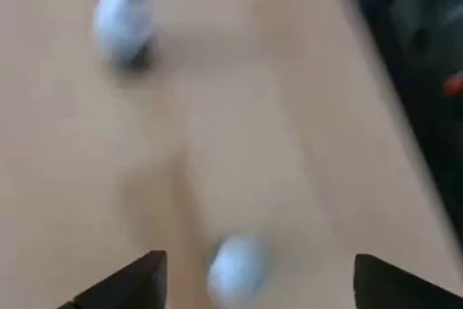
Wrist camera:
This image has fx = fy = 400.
Am I, at my fingertips, closer than 9mm to the small white-capped bottle seen at [238, 269]? No.
